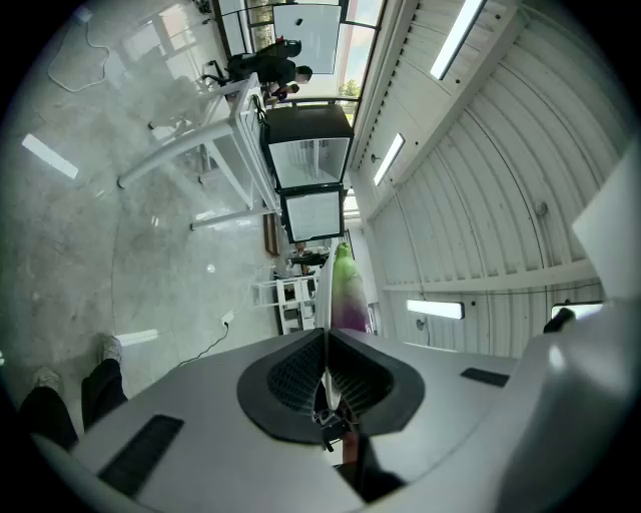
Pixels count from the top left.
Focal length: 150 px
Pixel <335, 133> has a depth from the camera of 0.65 metres.
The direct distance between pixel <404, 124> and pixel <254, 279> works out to 3.83 metres.
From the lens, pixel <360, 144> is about 3.67 metres away.
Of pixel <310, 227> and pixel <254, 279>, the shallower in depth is pixel <310, 227>.
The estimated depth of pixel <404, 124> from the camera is 2.05 metres.
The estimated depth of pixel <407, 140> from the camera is 2.14 metres.
